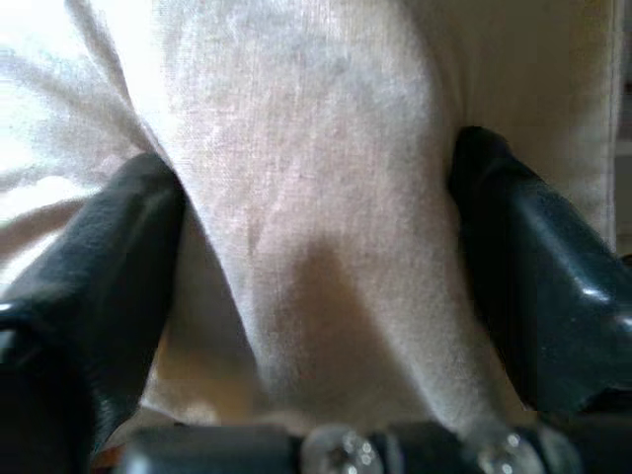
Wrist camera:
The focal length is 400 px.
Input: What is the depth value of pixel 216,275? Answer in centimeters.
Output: 7.7 centimeters
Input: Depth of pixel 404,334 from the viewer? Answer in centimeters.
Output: 6.4 centimeters
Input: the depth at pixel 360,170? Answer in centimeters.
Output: 6.2 centimeters
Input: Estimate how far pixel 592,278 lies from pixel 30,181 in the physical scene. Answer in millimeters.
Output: 111 millimeters
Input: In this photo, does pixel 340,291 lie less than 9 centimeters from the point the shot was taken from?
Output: yes
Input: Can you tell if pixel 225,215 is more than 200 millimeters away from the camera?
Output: no
